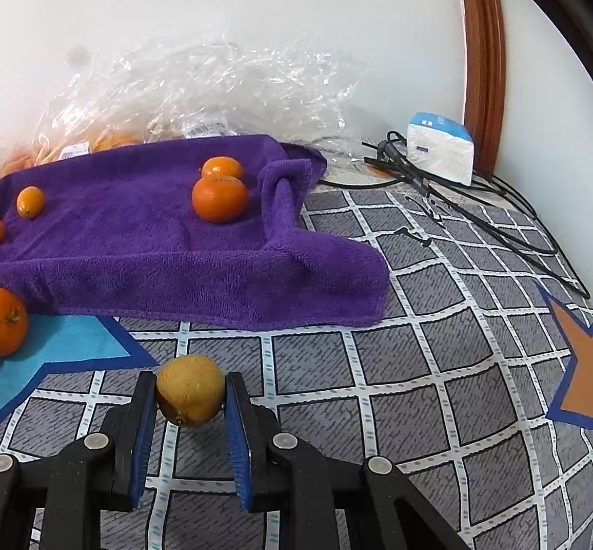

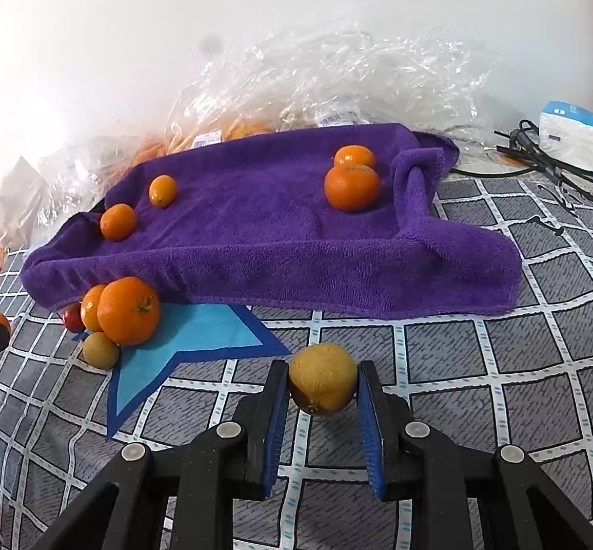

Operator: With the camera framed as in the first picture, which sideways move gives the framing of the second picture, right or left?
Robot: left
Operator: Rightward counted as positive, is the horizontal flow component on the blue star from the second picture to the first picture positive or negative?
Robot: negative
